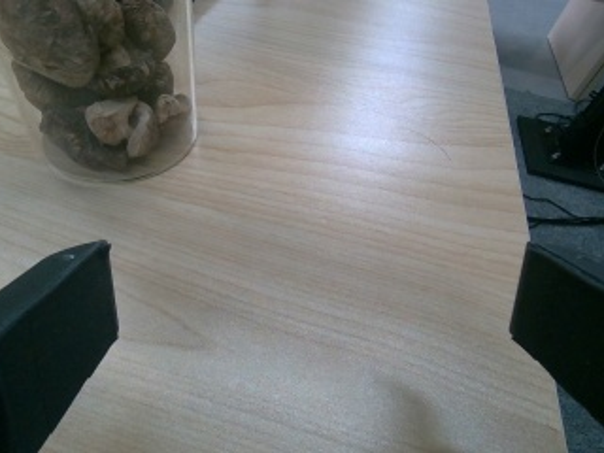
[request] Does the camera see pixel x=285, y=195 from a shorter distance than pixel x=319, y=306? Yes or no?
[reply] No
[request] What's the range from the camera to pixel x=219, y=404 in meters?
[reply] 0.107
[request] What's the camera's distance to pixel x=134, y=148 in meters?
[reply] 0.142
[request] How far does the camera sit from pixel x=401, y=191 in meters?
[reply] 0.169
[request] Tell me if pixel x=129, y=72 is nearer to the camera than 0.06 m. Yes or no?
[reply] No
